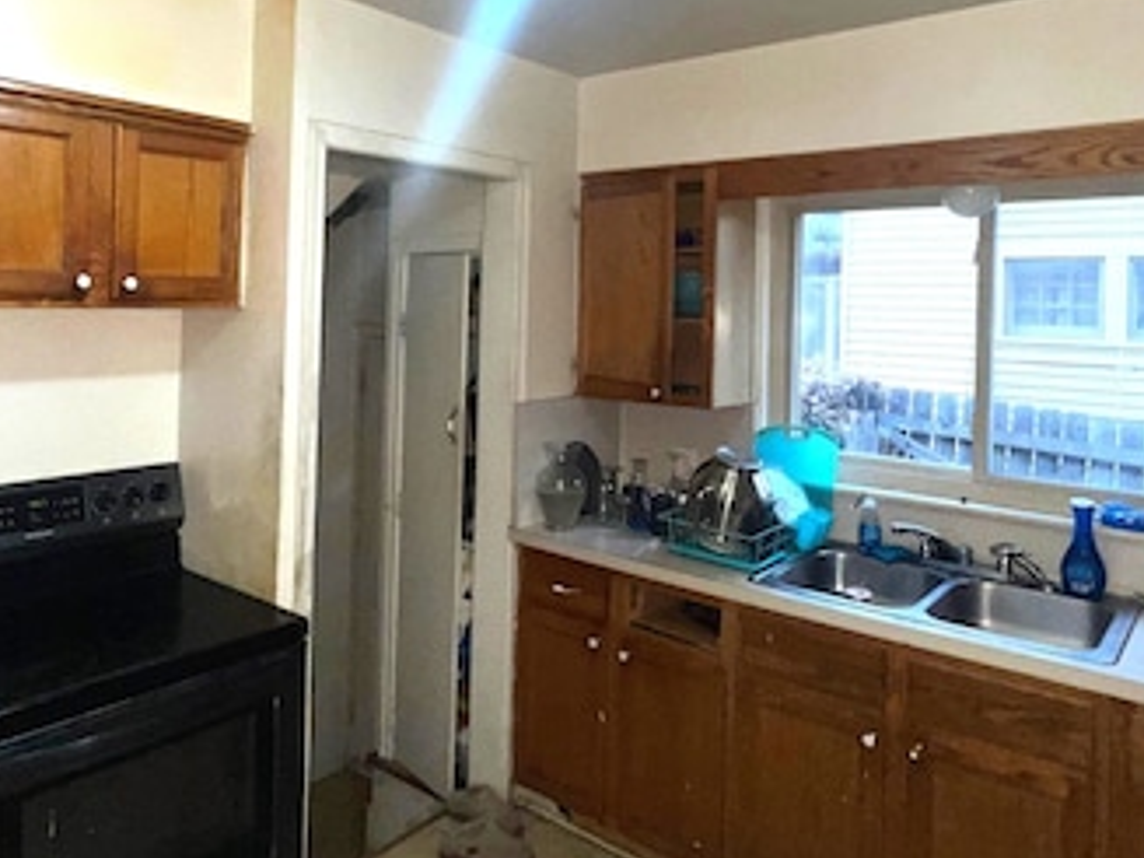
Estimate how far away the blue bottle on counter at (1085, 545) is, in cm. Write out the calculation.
Endpoints: (1083, 498), (1083, 600)
Actual size ≈ 25.9 cm
Size in pixels = 600 - 498 = 102 px
Focal length ≈ 910 px
Depth = focal length · actual size / size in pixels = 910 · 25.9 / 102 = 231.1 cm
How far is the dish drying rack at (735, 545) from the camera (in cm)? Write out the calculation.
Endpoints: (663, 537), (793, 550)
Actual size ≈ 37.3 cm
Size in pixels = √((793 - 663)² + (550 - 537)²) = 131 px
Depth = focal length · actual size / size in pixels = 910 · 37.3 / 131 = 259.1 cm
